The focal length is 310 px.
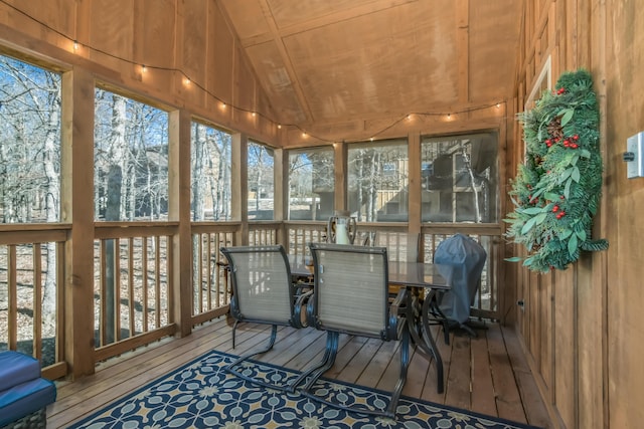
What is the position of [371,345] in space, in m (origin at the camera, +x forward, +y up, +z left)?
(3.05, -1.29, -0.49)

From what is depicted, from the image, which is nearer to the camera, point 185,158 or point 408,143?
point 185,158

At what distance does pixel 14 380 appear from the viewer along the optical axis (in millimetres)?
1628

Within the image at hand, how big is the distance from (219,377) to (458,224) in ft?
10.2

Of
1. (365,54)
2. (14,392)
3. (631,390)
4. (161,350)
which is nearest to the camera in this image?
(631,390)

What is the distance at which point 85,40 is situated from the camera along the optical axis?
2.46 metres

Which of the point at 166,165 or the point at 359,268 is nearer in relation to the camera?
the point at 359,268

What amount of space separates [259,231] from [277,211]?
0.54 m

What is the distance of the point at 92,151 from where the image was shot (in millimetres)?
2484

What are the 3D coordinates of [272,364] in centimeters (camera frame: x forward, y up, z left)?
(263, -127, 42)

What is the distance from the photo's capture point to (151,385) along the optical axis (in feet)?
7.47

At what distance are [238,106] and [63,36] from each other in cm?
194

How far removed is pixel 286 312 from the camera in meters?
2.39

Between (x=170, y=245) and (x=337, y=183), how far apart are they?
2.37 m

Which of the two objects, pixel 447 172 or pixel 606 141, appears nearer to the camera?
pixel 606 141

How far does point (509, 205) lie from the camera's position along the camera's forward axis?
3.60 m

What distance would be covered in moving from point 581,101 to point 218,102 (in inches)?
138

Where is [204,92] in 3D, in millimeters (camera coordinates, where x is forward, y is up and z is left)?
(3539, 1392, 1340)

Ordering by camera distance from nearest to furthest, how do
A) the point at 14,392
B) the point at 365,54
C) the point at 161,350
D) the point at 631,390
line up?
1. the point at 631,390
2. the point at 14,392
3. the point at 161,350
4. the point at 365,54

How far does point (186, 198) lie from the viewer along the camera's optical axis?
10.9ft

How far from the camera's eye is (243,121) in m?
4.13

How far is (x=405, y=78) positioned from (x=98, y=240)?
3772 mm

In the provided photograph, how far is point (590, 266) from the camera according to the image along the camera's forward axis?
1353 mm
